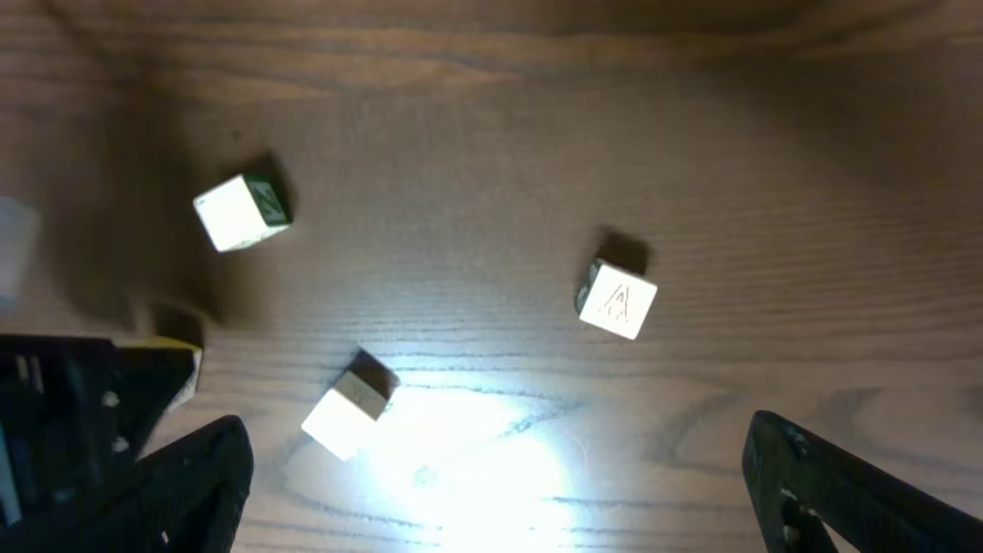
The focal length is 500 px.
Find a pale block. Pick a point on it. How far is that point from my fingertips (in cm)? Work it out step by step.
Where the fingertips would meet: pixel (485, 457), depth ≈ 9.5 cm
Pale block: pixel (340, 424), depth ≈ 26.4 cm
Forward = object depth − fingertip depth = 26.4 − 9.5 = 16.9 cm
Right of the fingertips ≈ -7.8 cm
Down from the fingertips ≈ 4.5 cm
Straight-line distance = √(forward² + right² + down²) = √(16.9² + (-7.8)² + 4.5²) = 19.1 cm
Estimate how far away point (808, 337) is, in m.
0.273
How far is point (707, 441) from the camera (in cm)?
28.4
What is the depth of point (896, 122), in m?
0.256
